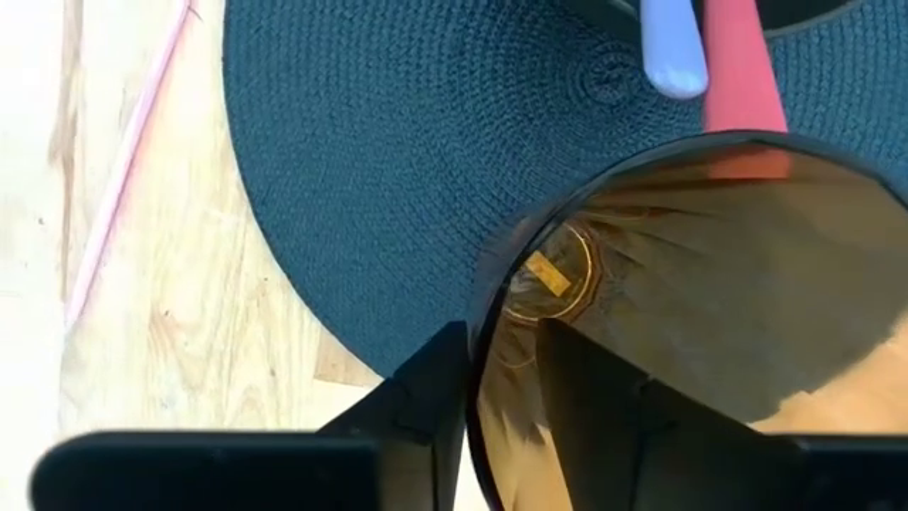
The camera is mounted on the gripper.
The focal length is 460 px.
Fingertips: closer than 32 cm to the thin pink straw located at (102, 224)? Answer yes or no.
yes
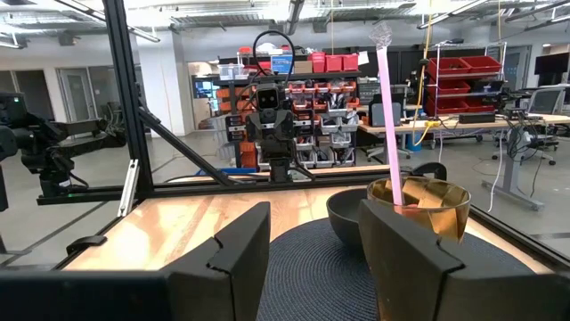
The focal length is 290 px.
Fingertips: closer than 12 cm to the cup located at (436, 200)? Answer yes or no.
no
